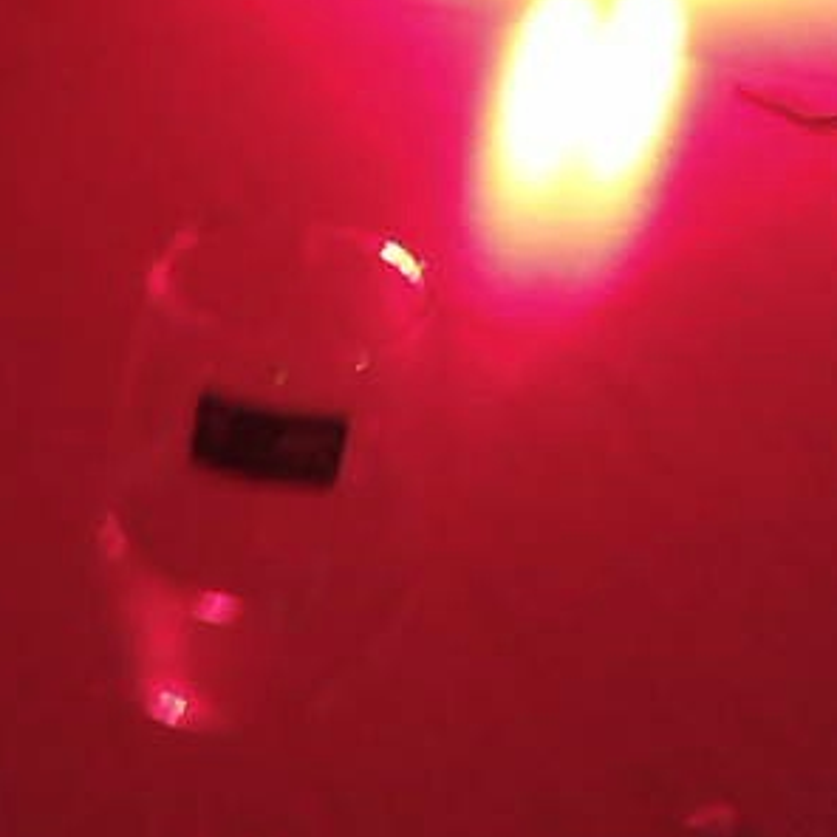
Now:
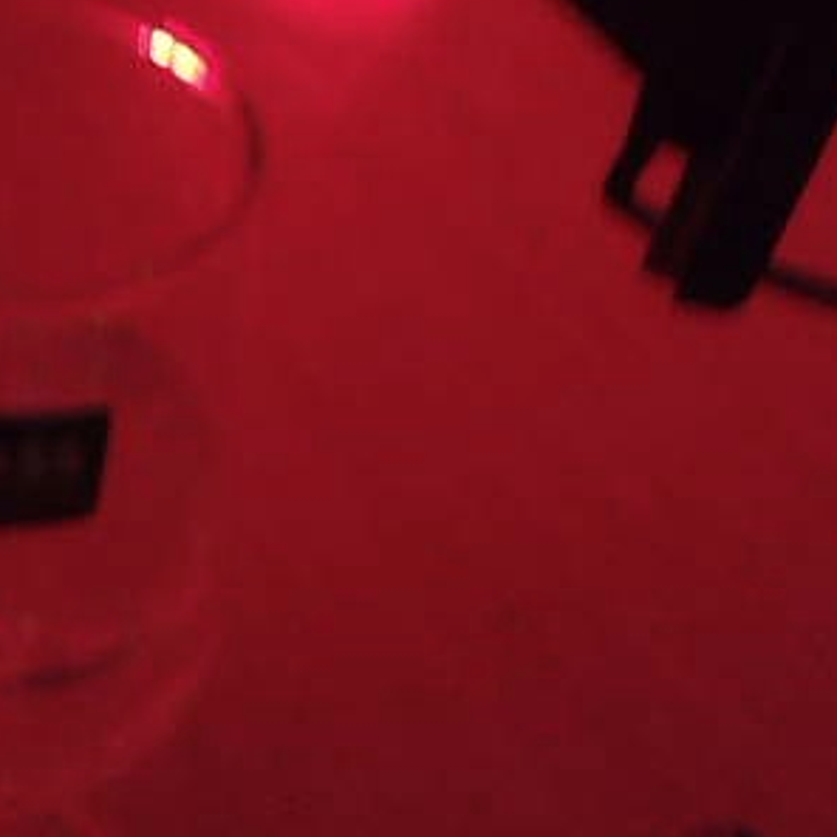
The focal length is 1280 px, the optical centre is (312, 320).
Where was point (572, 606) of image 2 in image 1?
[705, 785]
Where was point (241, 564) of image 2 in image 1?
[421, 725]
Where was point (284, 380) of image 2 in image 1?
[460, 591]
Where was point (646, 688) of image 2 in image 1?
out of view
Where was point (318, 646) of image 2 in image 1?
[483, 792]
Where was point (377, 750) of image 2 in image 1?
out of view
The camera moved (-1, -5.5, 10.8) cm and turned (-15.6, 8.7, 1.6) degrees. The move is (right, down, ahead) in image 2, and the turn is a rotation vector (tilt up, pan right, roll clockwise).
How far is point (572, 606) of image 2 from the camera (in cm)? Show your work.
Match in image 1: (705, 785)
Lens distortion: small
Without the rotation = (705, 785) rotated by (15.6, -8.7, -1.6) degrees = (491, 401)
Disparity in y = 401 - 606 = -205 px
Pixels from centre = 401 - 320 = 81 px
Depth = (focal length · move down - pixels from centre · move ahead) / disparity = (1280 · (-5.5) - 81 · 10.8) / (-205) = (-7040 - 874.8) / (-205) = -7914.8 / (-205) = 38.6 cm
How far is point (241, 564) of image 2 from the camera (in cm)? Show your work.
Match in image 1: (421, 725)
Lens distortion: small
Without the rotation = (421, 725) rotated by (15.6, -8.7, -1.6) degrees = (231, 362)
Disparity in y = 362 - 564 = -202 px
Pixels from centre = 362 - 320 = 42 px
Depth = (focal length · move down - pixels from centre · move ahead) / disparity = (1280 · (-5.5) - 42 · 10.8) / (-202) = (-7040 - 453.6) / (-202) = -7493.6 / (-202) = 37.1 cm
